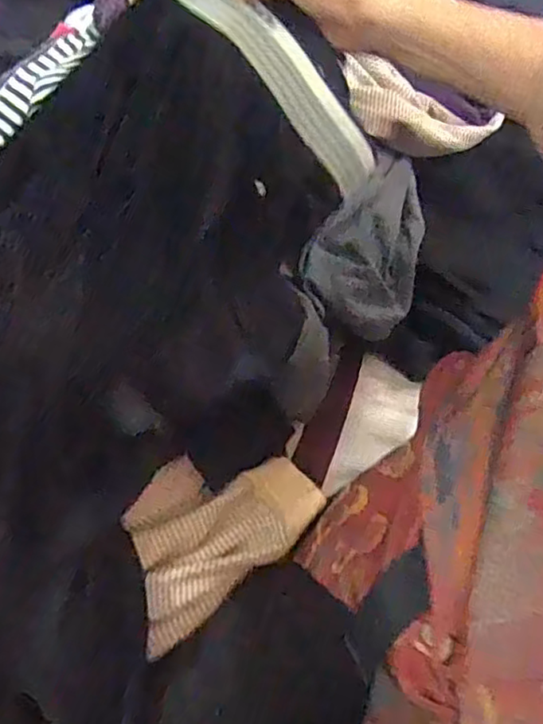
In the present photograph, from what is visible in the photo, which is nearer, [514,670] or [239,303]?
[514,670]

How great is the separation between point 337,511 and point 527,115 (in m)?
0.353

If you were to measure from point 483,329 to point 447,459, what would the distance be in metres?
0.360

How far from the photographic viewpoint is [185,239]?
1.590 feet

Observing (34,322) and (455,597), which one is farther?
(34,322)

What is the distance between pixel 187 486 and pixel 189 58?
33.2 cm

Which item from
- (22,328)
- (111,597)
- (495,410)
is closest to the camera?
(495,410)

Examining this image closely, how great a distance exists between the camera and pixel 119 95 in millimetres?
449

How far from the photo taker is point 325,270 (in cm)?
55.7

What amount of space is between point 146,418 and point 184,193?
164mm

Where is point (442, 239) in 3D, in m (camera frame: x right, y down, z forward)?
(0.183, -0.131, 0.635)

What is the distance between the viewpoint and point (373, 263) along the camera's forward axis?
58.1 centimetres

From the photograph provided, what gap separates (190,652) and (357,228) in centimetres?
38.4

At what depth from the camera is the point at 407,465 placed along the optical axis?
534 mm

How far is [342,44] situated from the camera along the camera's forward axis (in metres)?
0.458

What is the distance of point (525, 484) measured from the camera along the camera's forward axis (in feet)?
0.795

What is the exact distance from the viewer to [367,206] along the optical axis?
58.3 cm

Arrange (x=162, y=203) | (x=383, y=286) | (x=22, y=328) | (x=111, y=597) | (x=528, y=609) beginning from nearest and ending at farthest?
(x=528, y=609)
(x=22, y=328)
(x=162, y=203)
(x=111, y=597)
(x=383, y=286)

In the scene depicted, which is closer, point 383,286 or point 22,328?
point 22,328

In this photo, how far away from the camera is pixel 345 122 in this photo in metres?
0.458

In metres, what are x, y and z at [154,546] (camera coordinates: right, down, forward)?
(-0.083, 0.139, 0.530)

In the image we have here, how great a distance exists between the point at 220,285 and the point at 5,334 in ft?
0.503

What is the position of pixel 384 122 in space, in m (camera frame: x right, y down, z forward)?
(0.113, -0.236, 0.585)
